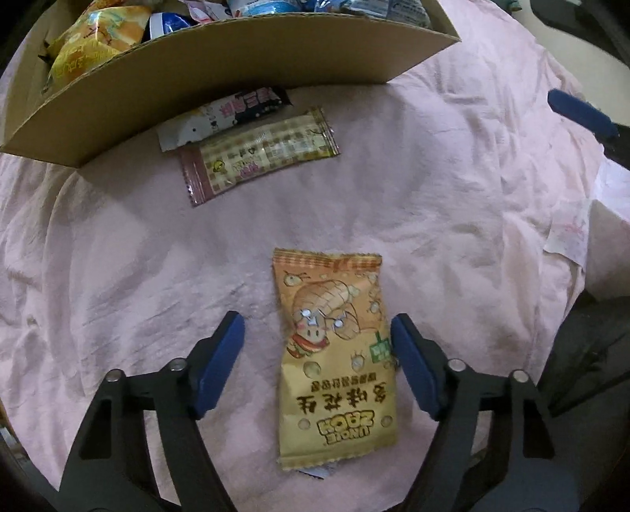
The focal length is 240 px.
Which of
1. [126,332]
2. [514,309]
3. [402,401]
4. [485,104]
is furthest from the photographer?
[485,104]

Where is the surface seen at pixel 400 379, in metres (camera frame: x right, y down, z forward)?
(0.048, 0.072, 0.120)

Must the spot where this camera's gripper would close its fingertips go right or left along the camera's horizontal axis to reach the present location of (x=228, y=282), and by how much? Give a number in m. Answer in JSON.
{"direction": "left", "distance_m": 0.043}

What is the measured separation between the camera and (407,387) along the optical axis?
120 millimetres

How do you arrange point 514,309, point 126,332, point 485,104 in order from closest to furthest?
point 126,332, point 514,309, point 485,104

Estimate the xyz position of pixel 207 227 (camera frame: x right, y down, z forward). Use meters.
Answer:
(-0.057, -0.013, 0.117)

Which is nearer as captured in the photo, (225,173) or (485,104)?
(225,173)

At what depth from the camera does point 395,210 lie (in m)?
0.139

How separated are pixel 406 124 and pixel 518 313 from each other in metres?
0.175

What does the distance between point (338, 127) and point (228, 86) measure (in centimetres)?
7.6

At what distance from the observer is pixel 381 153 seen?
14.5cm

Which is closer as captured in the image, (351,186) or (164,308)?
(164,308)

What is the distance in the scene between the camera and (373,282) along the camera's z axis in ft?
0.373

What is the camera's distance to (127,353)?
0.093 metres

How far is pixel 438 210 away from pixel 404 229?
3.1 cm

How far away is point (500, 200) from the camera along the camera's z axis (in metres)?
0.165

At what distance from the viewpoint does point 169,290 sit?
10.7cm

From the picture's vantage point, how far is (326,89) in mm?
148

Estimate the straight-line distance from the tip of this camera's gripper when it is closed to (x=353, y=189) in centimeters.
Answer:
7.5

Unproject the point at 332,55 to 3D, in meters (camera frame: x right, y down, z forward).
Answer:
(0.009, -0.118, 0.110)

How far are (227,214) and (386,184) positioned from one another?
0.095 metres

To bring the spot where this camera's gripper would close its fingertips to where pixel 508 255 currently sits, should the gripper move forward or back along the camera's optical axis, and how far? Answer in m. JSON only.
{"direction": "forward", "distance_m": 0.023}

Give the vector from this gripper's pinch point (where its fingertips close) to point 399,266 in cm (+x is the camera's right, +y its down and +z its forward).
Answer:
(4.7, -2.7, 0.2)

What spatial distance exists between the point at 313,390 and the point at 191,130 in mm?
154

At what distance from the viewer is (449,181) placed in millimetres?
147

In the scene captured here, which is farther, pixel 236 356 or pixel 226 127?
pixel 226 127

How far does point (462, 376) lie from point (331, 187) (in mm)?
113
